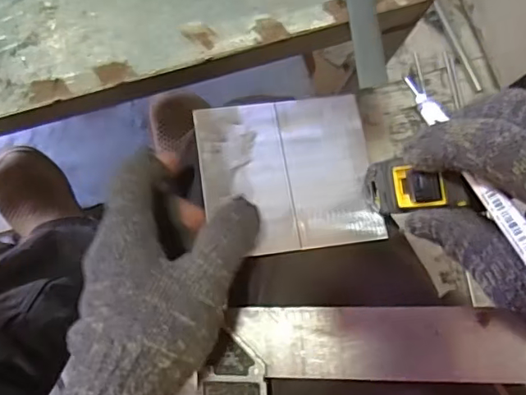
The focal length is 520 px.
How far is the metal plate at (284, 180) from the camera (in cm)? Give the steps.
Edges: (201, 185), (369, 163)
Real size: about 11.1 cm
Size in the image = sqrt((369 - 201)^2 + (185 - 163)^2) = 169 px
Distance from the camera = focal length * real size / size in the image = 520 * 11.1 / 169 = 34.2 cm
